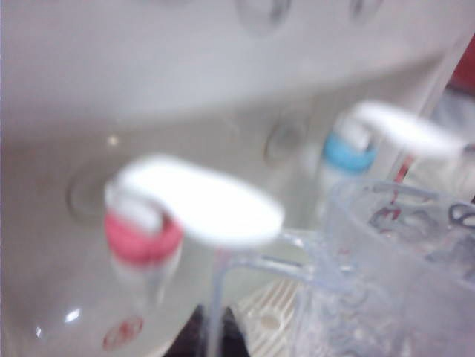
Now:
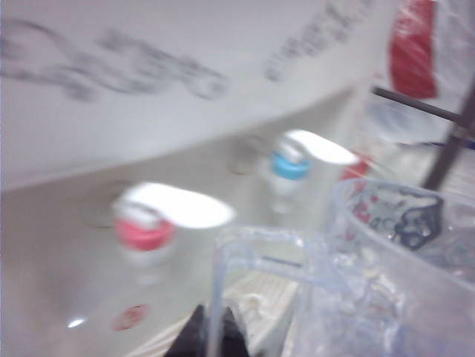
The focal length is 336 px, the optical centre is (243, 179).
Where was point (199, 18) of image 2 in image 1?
out of view
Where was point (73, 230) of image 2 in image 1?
[49, 221]
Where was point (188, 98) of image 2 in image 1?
[228, 24]
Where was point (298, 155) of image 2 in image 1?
[365, 137]
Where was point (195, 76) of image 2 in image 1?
out of view
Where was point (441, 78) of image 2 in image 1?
out of view
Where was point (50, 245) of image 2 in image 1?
[16, 241]
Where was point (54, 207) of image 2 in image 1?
[21, 188]
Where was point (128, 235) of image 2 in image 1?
[118, 239]
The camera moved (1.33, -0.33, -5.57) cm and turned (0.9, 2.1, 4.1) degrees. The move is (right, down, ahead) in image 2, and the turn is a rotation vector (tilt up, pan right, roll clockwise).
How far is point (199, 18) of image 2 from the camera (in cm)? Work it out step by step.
Match in image 1: out of view, so can't triangulate
Depth by eye ≈ 12.5 cm
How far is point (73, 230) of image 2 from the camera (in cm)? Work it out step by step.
Match in image 1: (49, 221)
Lens distortion: small
Without the rotation = (49, 221) rotated by (-0.9, -2.1, -4.1) degrees = (36, 242)
Shift in x = 36 − 73 = -37 px
Pixels from centre = 36 − 243 = -207 px
Depth = (focal length × move right − pixels from centre × move ahead) ÷ shift = (336 × 1.33 − (-207) × (-5.57)) ÷ (-37) = (446.88 − 1152.99) ÷ (-37) = -706.11 ÷ (-37) = 19.1 cm
